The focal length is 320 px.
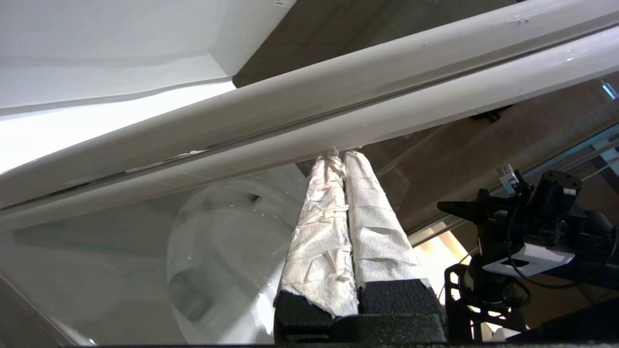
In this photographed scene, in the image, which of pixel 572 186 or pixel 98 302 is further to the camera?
pixel 572 186

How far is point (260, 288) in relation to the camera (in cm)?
55.0

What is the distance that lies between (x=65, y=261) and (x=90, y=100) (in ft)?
0.586

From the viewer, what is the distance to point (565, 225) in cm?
52.7

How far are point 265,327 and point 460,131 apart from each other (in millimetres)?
1442

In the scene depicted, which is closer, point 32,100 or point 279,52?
point 32,100

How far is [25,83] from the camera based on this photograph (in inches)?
10.52

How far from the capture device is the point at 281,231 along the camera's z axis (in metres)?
0.557

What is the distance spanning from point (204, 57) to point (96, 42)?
160 mm

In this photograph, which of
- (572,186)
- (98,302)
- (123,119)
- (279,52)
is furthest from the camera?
(279,52)

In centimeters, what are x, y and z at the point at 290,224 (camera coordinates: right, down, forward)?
(-3.3, 7.7, 55.1)

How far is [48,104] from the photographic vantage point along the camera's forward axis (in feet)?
1.009

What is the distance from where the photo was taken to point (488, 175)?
4.930 ft

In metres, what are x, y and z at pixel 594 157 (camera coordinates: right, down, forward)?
(0.967, -0.080, 1.058)

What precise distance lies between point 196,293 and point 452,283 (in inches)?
21.47

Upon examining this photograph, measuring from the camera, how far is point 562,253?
53.8cm

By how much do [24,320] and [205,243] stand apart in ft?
0.918

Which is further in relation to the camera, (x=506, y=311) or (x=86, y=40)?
(x=506, y=311)

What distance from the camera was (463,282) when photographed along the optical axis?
2.258ft

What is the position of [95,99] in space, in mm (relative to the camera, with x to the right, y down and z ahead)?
(-238, -92, 349)

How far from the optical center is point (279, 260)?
21.95 inches

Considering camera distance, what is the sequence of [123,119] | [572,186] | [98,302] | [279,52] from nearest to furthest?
[98,302] → [123,119] → [572,186] → [279,52]

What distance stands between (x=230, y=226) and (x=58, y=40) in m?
0.345
